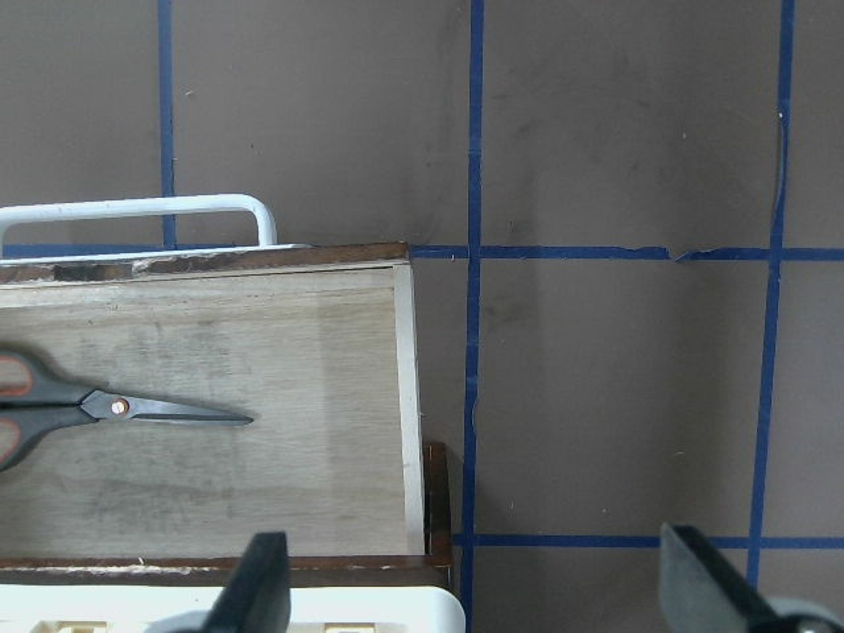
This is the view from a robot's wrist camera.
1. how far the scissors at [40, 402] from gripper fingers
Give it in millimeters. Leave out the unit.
321
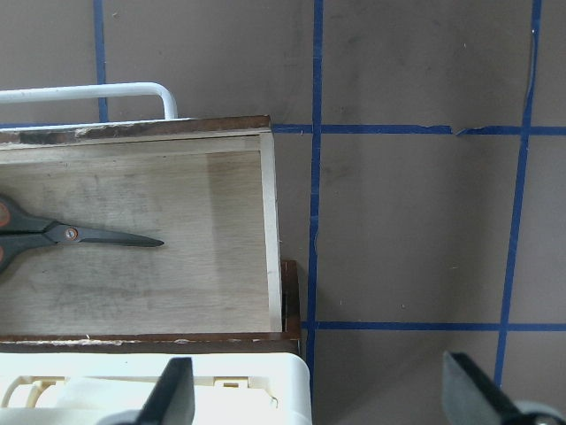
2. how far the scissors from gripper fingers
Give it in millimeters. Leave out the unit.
313
